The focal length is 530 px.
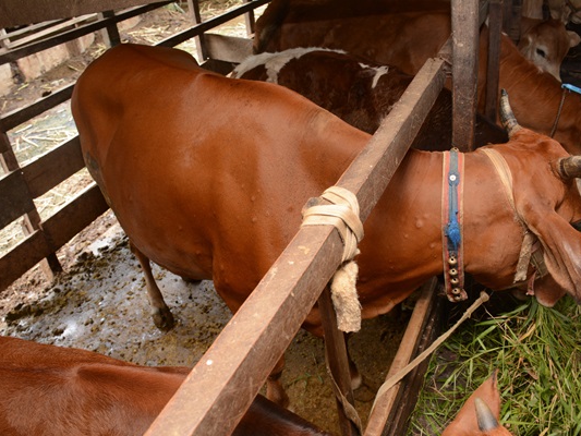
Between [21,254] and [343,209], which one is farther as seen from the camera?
[21,254]

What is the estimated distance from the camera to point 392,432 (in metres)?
2.38

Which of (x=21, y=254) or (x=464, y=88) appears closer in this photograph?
(x=464, y=88)

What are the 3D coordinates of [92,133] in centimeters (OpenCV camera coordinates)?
(-137, -58, 364)

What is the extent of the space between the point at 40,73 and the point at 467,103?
8780 millimetres

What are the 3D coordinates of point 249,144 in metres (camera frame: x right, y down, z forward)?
(-0.20, -0.36, 2.55)

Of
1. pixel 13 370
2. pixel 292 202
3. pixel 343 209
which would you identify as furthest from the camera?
pixel 292 202

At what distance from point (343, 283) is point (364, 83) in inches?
104

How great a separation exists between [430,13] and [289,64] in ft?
6.01

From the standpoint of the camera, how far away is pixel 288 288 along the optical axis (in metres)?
1.19

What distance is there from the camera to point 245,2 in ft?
22.7

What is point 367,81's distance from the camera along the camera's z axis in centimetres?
378

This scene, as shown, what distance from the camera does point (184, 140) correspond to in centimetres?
282

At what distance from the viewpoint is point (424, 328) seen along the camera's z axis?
9.53 feet

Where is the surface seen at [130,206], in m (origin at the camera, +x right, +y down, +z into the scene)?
(-1.00, -0.07, 3.30)

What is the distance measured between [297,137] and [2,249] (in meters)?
4.16

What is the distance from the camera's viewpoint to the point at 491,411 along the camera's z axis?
54.9 inches

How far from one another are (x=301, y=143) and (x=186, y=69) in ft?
3.88

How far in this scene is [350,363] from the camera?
10.9 feet

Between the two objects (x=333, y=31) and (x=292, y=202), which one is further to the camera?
(x=333, y=31)

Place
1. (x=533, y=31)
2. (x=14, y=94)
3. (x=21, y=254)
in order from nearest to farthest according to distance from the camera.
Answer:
(x=21, y=254)
(x=533, y=31)
(x=14, y=94)

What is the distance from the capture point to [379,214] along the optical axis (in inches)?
93.4

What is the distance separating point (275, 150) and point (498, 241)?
3.49 feet
